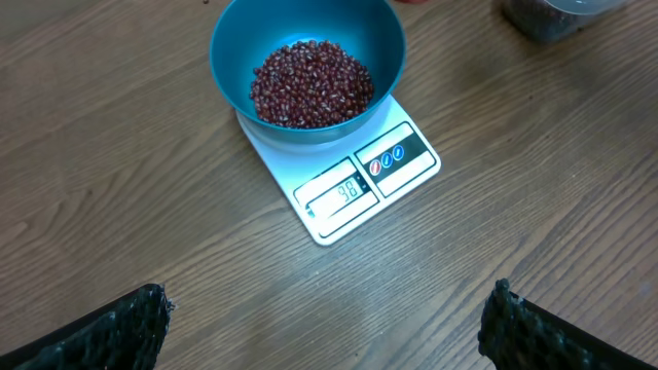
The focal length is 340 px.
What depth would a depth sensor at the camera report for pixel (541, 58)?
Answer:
About 0.397 metres.
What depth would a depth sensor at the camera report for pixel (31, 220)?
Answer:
About 0.345 metres.
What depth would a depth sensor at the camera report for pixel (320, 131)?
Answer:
About 0.268 metres.
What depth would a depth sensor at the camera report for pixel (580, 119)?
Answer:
About 0.371 metres.
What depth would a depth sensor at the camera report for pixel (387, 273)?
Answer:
About 0.323 metres.
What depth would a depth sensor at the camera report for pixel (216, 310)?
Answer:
About 0.314 metres.
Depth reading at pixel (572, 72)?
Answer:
Roughly 0.390 metres.
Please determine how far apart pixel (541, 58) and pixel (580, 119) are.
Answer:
Roughly 0.088 metres.
